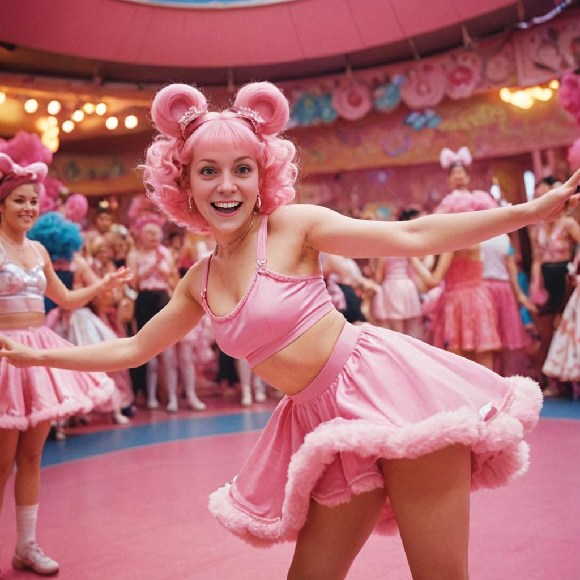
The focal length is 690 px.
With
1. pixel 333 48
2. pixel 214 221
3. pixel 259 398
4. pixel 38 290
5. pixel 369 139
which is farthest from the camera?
pixel 369 139

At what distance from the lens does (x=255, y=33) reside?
845cm

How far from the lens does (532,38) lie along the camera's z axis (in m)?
8.13

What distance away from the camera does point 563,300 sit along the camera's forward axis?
6430 mm

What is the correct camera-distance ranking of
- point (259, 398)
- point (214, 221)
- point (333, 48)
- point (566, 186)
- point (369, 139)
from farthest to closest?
point (369, 139), point (333, 48), point (259, 398), point (214, 221), point (566, 186)

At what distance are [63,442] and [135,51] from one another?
194 inches

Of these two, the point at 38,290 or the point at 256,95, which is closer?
the point at 256,95

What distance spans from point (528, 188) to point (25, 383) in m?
8.77

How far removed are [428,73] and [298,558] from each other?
27.0ft

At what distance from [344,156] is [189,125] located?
870cm

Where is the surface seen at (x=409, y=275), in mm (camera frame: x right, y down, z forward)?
(1268, -153, 7293)

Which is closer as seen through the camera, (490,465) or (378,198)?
(490,465)

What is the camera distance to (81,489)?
4023 mm

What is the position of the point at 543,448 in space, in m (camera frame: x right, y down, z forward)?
(1.57, 0.98, 4.28)

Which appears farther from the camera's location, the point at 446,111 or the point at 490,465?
the point at 446,111

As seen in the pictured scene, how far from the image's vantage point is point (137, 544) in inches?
119

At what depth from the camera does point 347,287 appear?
5848 mm

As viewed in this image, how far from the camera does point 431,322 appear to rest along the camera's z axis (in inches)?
286

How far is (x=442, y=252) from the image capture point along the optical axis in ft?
5.28

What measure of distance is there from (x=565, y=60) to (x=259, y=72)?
13.5 ft

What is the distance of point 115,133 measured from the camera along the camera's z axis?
11.3 meters

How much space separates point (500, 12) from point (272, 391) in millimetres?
5108

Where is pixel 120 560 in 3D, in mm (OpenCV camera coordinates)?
(-698, 1116, 2842)
